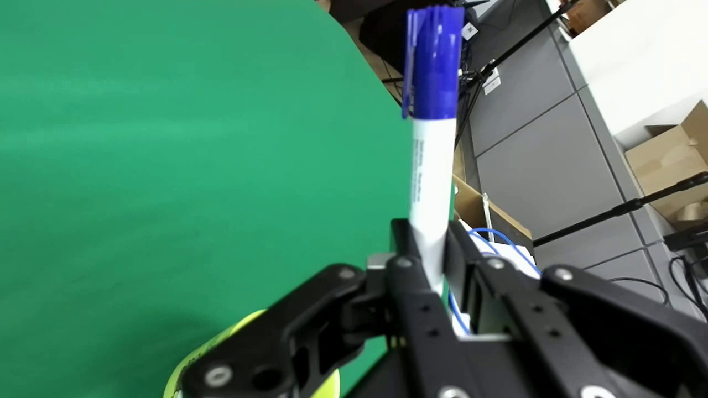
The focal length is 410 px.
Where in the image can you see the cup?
(330, 386)

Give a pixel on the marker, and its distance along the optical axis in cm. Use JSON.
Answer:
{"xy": [430, 171], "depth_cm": 15.0}

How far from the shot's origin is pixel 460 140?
9.721 ft

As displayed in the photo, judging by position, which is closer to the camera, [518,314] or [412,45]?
[518,314]

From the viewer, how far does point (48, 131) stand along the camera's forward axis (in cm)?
31.9

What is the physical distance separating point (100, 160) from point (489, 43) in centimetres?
319.5

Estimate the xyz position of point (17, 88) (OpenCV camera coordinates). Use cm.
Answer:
(-26.6, -8.9, 32.0)

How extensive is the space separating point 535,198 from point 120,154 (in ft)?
6.931

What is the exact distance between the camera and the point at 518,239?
1.534 meters

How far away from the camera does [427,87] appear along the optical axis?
0.142m

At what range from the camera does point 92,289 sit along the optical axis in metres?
0.287

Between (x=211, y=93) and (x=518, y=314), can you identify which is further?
(x=211, y=93)

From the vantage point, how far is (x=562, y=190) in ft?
6.598

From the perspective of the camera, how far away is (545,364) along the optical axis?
78 mm

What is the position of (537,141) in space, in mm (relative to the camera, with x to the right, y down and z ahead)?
(1038, -339, 2322)

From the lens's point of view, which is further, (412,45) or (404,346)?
(412,45)

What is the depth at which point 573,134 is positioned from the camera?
212.3cm

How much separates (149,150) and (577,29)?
311.4 cm

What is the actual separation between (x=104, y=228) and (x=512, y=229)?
1.453 metres
